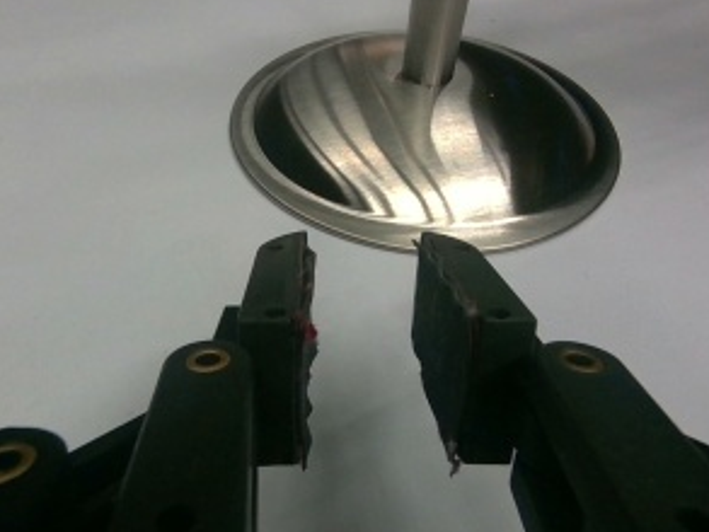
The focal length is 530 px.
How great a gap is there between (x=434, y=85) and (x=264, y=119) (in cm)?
6.3

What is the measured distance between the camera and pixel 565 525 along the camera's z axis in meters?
0.062

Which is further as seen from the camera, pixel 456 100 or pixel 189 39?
pixel 189 39

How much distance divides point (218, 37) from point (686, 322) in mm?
226

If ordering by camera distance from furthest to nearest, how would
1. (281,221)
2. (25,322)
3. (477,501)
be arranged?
1. (281,221)
2. (25,322)
3. (477,501)

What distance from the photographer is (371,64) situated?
0.223 metres

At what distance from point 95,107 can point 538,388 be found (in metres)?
0.204

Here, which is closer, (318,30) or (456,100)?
(456,100)

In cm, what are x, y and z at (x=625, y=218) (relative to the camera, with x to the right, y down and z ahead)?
(8.7, -1.5, 17.5)

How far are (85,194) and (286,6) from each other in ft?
0.548

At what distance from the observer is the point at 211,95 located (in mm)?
215

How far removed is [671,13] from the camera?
28.9 cm

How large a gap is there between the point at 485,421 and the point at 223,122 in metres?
0.163

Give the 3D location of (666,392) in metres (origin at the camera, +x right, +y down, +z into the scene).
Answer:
(0.075, 0.031, 0.133)

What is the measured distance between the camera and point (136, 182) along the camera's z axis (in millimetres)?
175

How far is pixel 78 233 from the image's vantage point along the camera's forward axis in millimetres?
157

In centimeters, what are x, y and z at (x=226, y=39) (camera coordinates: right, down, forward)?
(-6.2, -11.0, 24.9)

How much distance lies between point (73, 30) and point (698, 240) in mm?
283

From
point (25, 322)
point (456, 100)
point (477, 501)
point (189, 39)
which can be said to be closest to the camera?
point (477, 501)

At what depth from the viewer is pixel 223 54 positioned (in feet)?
0.784

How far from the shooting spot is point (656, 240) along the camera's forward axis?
170mm

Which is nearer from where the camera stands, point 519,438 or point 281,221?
point 519,438

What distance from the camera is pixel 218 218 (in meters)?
0.165
